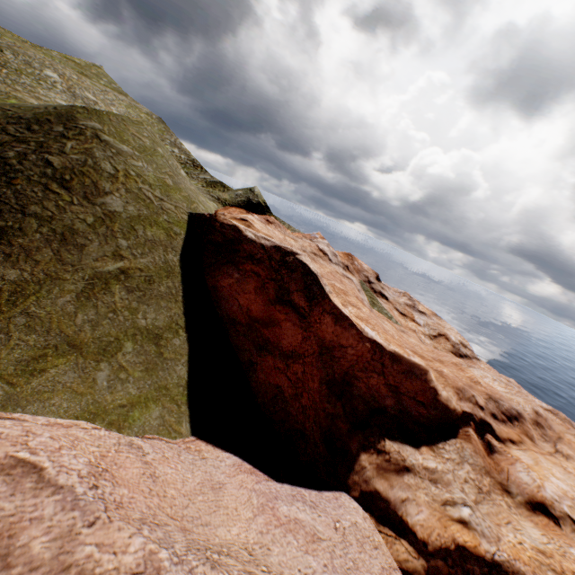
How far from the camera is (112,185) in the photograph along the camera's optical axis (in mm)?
18422

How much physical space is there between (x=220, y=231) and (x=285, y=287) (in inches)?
253

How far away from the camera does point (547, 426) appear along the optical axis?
2645cm

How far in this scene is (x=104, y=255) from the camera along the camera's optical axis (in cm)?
1630

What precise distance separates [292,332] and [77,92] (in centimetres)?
4739

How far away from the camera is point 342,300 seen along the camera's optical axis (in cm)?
2205

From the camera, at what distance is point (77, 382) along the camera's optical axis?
1273 centimetres

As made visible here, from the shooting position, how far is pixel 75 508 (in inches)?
334

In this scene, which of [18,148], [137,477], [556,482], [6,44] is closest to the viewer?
[137,477]

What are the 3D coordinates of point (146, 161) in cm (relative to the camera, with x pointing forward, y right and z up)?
(2164, -1058, 950)

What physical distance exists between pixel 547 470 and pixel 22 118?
4416 centimetres

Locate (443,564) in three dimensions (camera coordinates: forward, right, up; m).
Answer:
(14.04, 7.61, -13.53)

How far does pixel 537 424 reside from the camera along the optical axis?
2602cm

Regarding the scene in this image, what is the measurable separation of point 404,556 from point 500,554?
4.82 meters

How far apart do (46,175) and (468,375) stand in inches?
1387

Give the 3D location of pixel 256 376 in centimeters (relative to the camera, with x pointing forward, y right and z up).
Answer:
(1919, -207, -597)

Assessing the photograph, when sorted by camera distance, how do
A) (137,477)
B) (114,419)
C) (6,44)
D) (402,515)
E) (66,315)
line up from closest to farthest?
(137,477) < (114,419) < (66,315) < (402,515) < (6,44)

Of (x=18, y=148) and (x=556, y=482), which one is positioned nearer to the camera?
(x=18, y=148)

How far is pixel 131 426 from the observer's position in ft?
43.1

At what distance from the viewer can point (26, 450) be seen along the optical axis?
9320mm

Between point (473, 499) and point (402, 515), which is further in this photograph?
point (473, 499)

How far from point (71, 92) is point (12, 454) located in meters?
48.5
